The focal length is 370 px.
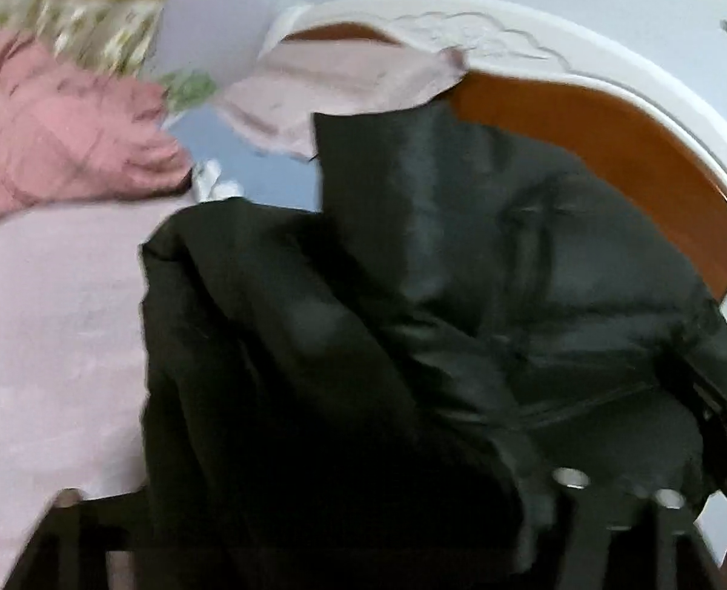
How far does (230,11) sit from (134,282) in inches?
43.38

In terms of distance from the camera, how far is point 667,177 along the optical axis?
1.430 ft

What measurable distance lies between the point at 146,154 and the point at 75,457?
1.116 feet

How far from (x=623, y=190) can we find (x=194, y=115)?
76.3cm

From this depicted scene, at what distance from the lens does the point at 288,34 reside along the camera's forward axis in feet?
3.19

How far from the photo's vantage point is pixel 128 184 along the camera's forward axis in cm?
34.2

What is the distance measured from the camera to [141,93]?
68.9 centimetres

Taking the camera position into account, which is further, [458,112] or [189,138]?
[458,112]

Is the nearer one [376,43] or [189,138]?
[189,138]

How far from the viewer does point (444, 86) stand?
0.62 meters

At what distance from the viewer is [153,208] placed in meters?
0.39

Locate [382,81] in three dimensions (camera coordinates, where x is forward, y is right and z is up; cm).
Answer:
(60.3, 3.5, 39.2)

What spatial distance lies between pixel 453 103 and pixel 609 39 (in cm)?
37.0

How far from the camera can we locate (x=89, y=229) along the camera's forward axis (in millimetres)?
307

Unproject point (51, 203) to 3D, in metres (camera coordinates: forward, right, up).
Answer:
(0.293, -0.343, 0.105)

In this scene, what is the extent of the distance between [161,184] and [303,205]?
6.86 inches

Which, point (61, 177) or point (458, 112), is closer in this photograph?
point (61, 177)

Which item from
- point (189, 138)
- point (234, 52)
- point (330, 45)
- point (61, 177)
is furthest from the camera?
point (234, 52)

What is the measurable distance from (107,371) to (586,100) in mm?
748

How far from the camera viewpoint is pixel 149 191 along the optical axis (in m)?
0.37

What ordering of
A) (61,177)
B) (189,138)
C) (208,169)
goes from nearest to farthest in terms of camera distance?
(61,177)
(208,169)
(189,138)

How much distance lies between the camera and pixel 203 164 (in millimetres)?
453

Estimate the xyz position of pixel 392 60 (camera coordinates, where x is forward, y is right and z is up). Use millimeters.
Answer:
(632, 57, 468)
